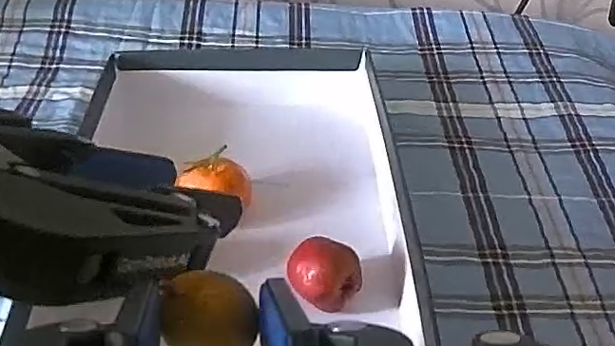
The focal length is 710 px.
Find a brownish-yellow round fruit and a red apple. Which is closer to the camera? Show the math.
Brownish-yellow round fruit: pixel (206, 328), depth ≈ 13.3 cm
Red apple: pixel (322, 272), depth ≈ 30.7 cm
Comparison: 13.3 < 30.7
Closer: brownish-yellow round fruit
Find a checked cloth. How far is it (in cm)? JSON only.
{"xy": [525, 146], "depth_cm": 42.3}
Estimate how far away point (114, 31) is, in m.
0.560
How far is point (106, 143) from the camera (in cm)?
43.0
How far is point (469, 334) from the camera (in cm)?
30.7
